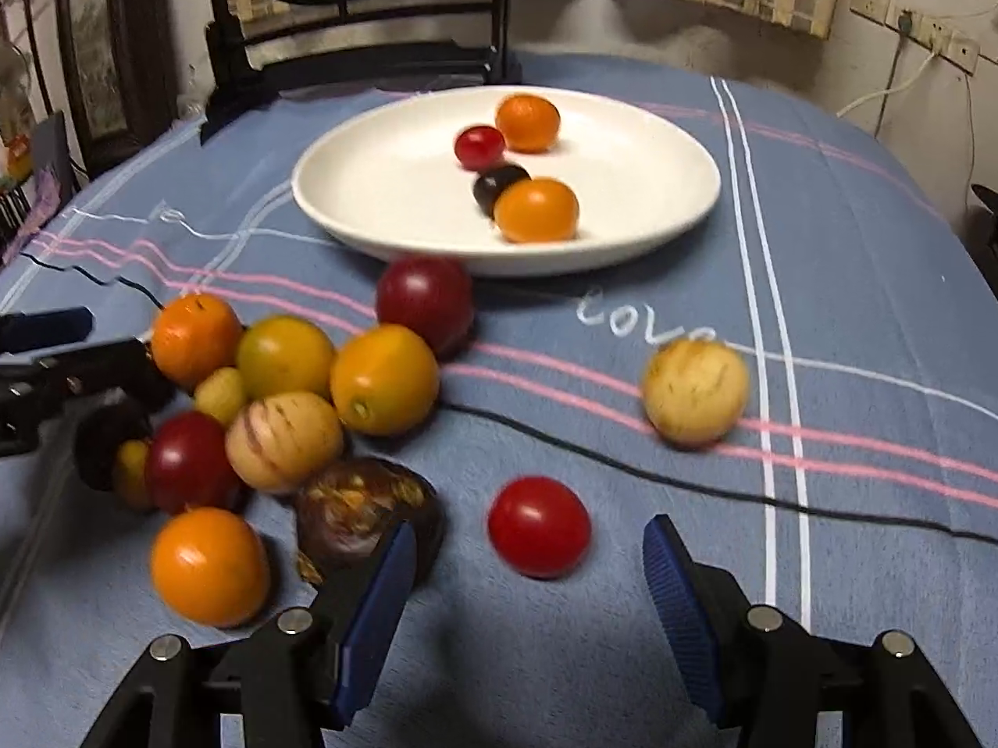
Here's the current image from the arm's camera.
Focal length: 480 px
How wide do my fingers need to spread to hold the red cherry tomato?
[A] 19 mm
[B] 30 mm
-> B
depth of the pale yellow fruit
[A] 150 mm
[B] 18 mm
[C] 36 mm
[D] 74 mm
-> A
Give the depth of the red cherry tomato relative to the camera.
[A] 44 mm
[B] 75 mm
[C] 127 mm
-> C
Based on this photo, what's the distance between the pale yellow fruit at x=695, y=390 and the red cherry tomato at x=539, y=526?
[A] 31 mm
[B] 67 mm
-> B
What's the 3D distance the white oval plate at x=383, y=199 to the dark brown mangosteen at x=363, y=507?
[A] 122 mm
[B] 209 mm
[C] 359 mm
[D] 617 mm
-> B
